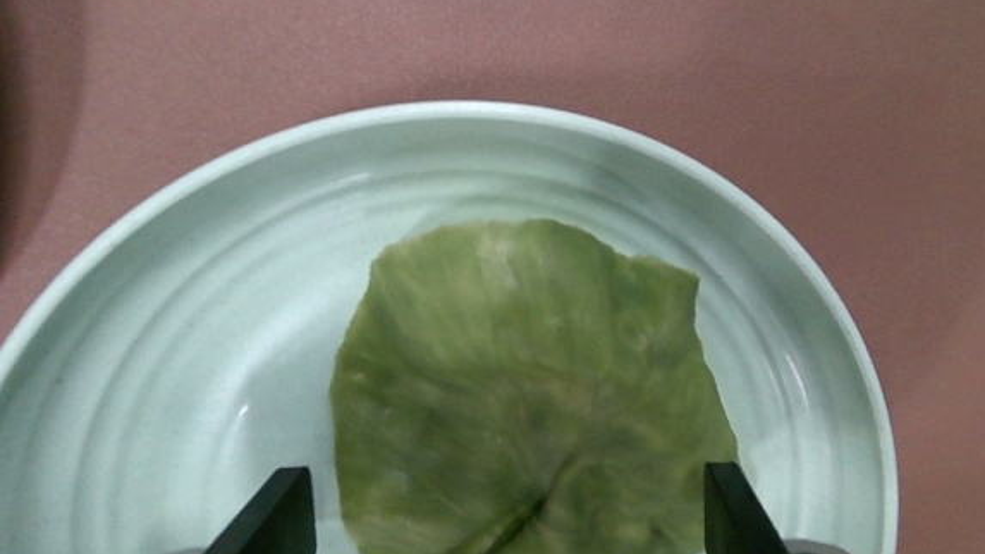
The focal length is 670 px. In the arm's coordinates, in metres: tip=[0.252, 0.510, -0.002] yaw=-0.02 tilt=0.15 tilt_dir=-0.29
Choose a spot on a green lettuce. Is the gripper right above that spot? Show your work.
Green lettuce: at (528, 415)
Spot straight below the gripper: (510, 472)
Error right in the image ≈ 0.003 m
Error up in the image ≈ 0.023 m
Image right, in the arm's axes = (cos(yaw), sin(yaw)) = (cos(-0.02), sin(-0.02)) = (1.000, -0.020)
Image up, in the arm's axes = (-sin(yaw), cos(yaw)) = (0.020, 1.000)
Move = error right × image right + error up × image up = 0.003 × (1.000, -0.020) + 0.023 × (0.020, 1.000) = (0.003, 0.023) m
New position = tip + move = (0.252, 0.510) + (0.003, 0.023) = (0.255, 0.533) m
Length of the move = √(0.003² + 0.023²) = 0.023 m
Lined up (within 0.02 m)? 0.023 ≥ 0.02, so no
